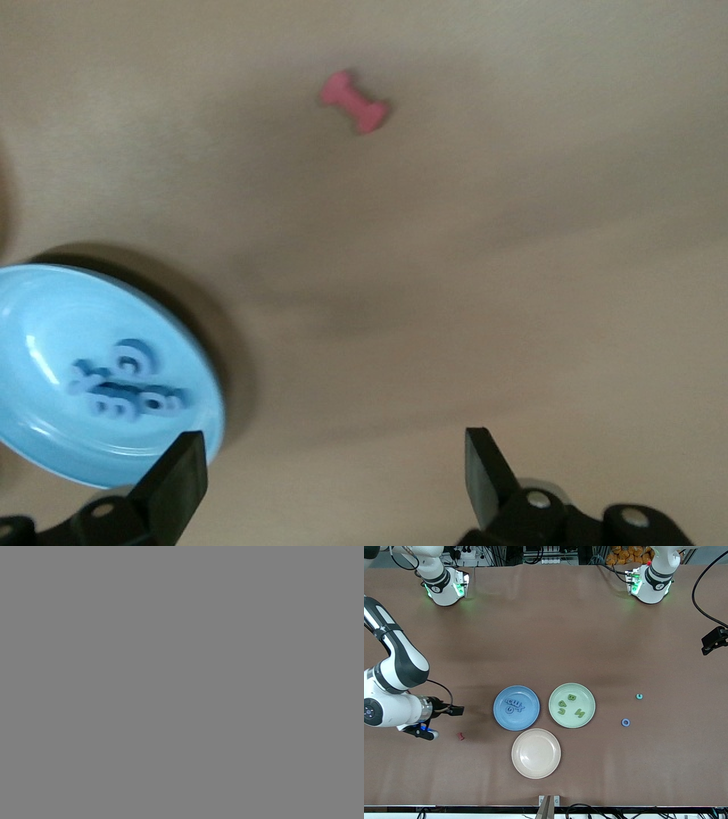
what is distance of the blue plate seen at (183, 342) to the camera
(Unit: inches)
Estimated at 10.8 in.
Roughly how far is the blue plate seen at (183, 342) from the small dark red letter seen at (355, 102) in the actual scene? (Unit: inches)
It's about 7.0 in.
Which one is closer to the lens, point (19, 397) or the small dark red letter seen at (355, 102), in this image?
The small dark red letter seen at (355, 102) is in front.
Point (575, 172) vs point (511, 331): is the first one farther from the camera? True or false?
False.
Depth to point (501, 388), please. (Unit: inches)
I'd estimate 11.6 in.
